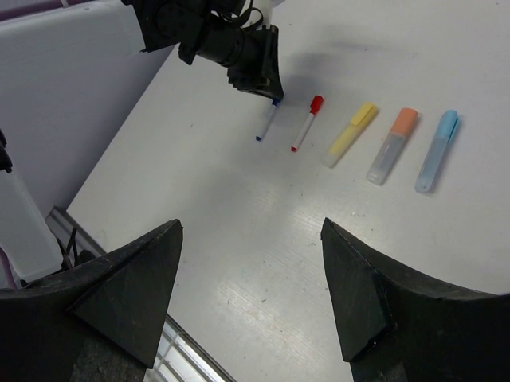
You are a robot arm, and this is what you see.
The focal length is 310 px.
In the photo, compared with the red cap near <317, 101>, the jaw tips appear lower.
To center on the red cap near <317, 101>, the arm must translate right.
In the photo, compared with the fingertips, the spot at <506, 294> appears lower.
